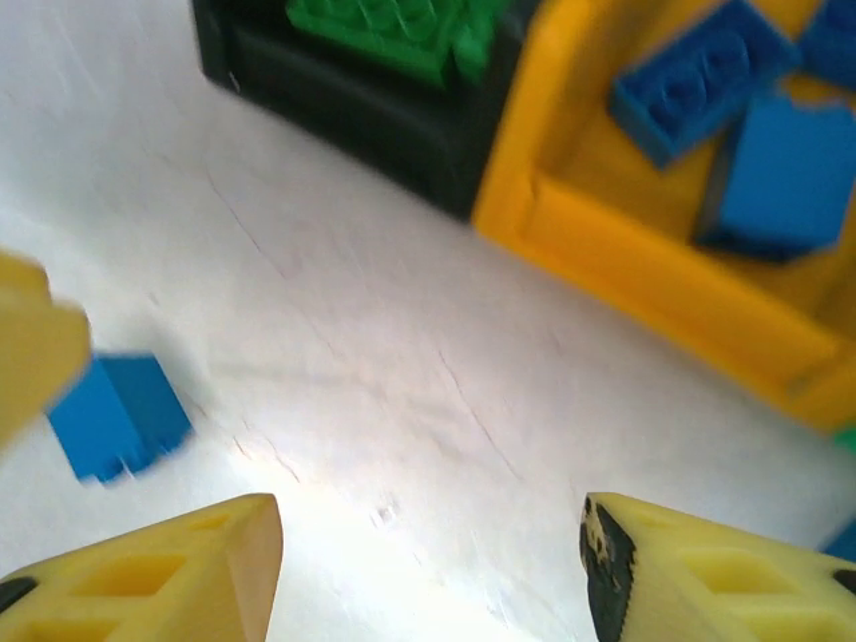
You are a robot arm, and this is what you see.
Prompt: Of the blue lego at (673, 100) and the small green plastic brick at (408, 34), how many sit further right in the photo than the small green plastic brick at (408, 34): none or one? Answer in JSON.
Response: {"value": "one"}

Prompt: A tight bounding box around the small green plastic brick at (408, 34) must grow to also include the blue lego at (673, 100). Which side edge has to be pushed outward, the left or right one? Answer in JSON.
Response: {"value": "right"}

